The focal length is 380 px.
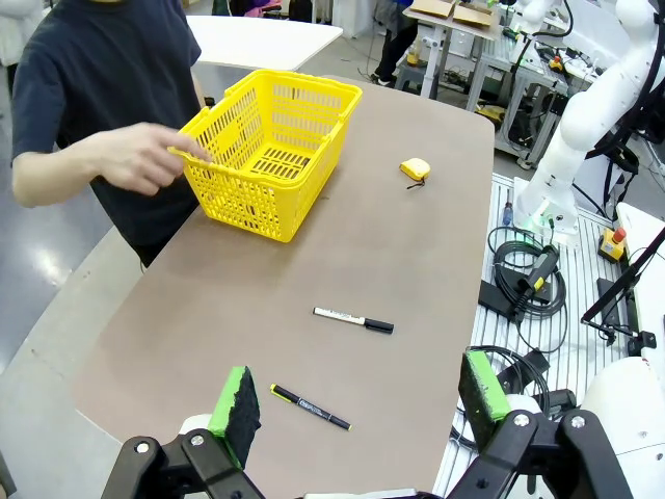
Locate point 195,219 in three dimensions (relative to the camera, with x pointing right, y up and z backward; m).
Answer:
(-0.279, 0.068, -0.740)

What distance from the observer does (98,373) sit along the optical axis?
1.719ft

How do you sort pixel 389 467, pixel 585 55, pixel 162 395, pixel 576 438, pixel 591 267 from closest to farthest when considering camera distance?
pixel 576 438 → pixel 389 467 → pixel 162 395 → pixel 591 267 → pixel 585 55

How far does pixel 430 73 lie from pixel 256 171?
6.387 ft

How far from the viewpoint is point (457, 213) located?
2.622 ft

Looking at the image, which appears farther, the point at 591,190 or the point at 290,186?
the point at 591,190

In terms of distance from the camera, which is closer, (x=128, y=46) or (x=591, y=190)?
(x=128, y=46)

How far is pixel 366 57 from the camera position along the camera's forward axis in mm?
3500

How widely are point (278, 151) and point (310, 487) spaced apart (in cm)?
72.0

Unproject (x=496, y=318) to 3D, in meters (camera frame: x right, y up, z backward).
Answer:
(0.381, -0.151, -0.803)

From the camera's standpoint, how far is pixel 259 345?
1.919ft

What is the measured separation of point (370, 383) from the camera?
55.8cm

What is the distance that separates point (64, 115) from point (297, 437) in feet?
2.18

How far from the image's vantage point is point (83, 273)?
168.1 cm

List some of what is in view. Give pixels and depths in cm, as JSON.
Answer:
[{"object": "yellow tape measure", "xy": [416, 167], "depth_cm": 85.3}, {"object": "yellow basket", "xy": [271, 150], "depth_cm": 88.2}, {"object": "thin black pen", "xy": [309, 405], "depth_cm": 52.1}]

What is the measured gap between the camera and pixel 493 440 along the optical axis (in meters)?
0.08

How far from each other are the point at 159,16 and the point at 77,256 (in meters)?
1.67

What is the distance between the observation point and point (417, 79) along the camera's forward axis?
260.2 cm
